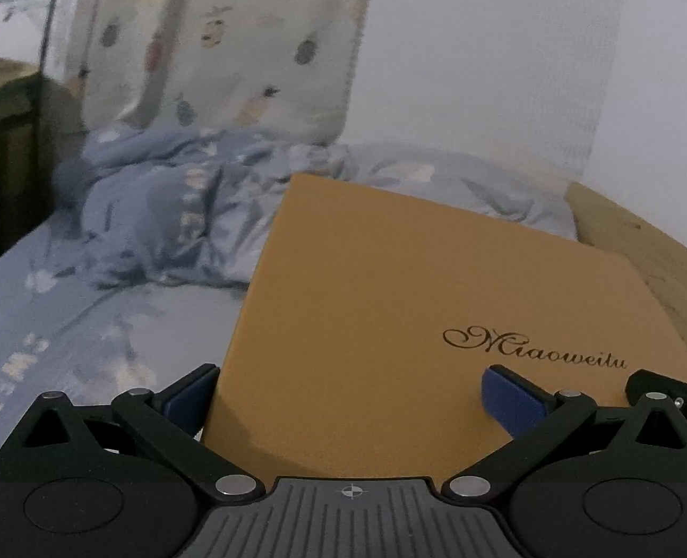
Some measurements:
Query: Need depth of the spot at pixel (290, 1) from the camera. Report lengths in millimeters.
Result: Approx. 1159 mm
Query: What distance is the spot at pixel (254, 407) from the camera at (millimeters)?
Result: Approx. 128 mm
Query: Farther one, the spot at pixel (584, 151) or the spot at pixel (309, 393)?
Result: The spot at pixel (584, 151)
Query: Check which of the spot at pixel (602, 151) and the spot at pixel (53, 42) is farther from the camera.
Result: The spot at pixel (602, 151)
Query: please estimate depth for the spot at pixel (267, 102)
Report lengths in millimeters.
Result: Approx. 1317 mm
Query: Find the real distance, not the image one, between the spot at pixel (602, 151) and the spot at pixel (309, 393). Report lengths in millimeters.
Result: Approx. 1749 mm
